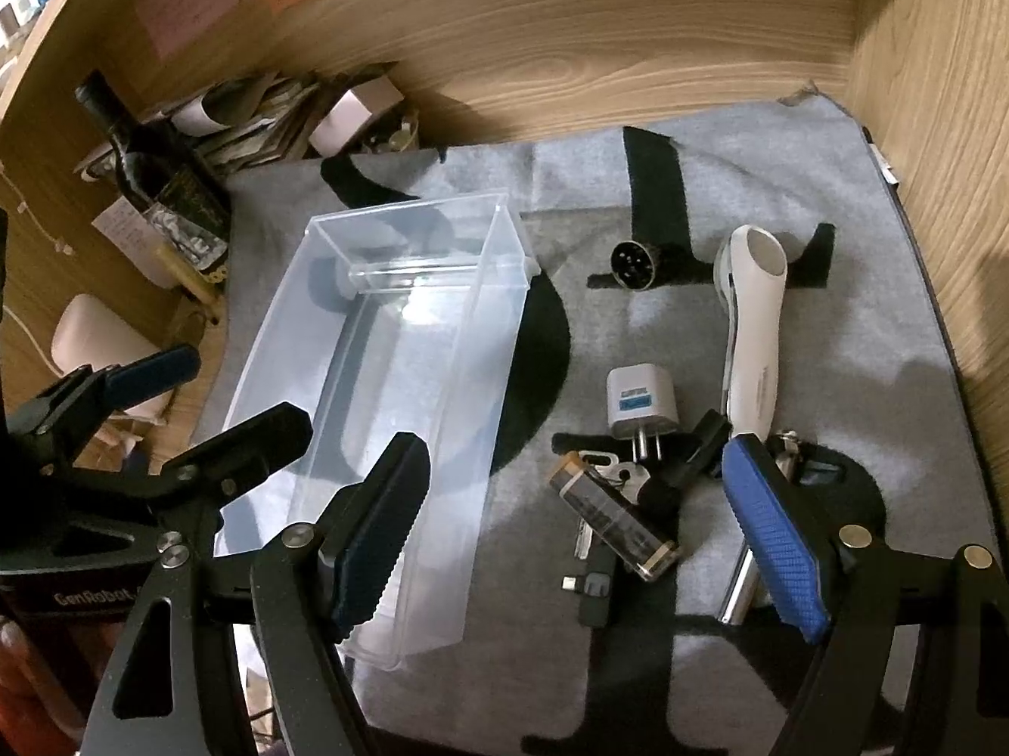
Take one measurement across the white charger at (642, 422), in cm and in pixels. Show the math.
Physical size ~ 4.7 cm
Opposite edges: (634, 365), (648, 455)
Apparent size = sqrt((648 - 634)**2 + (455 - 365)**2) = 91 px
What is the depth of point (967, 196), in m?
0.202
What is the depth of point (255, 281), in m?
0.366
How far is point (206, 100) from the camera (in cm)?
28.0
